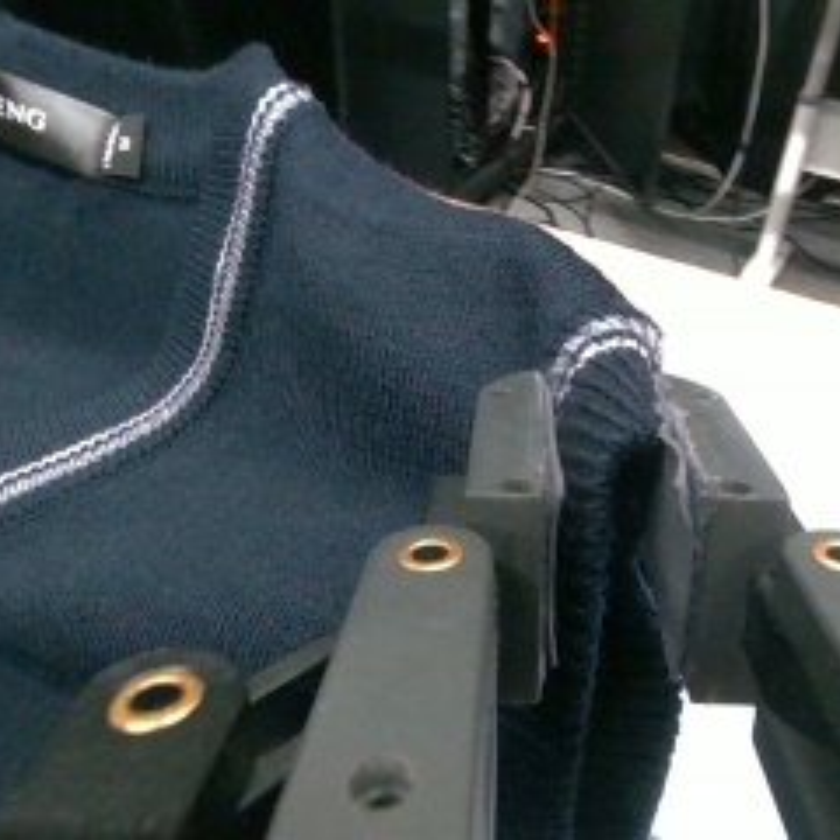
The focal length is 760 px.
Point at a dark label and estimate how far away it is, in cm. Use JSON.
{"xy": [1, 106], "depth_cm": 19.4}
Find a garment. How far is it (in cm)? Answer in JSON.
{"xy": [204, 390], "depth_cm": 17.3}
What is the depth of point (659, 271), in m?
0.442
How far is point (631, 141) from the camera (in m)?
1.686
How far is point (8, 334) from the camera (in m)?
0.193
